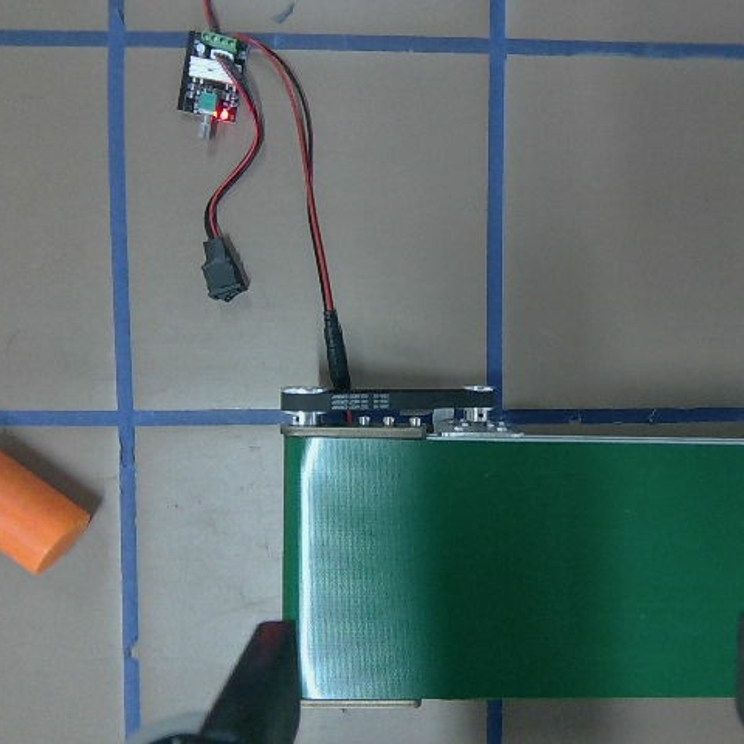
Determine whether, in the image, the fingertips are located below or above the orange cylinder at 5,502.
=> below
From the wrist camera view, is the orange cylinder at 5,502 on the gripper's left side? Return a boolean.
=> true
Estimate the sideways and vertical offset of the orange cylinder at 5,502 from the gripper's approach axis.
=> 28.1 cm left, 4.8 cm down
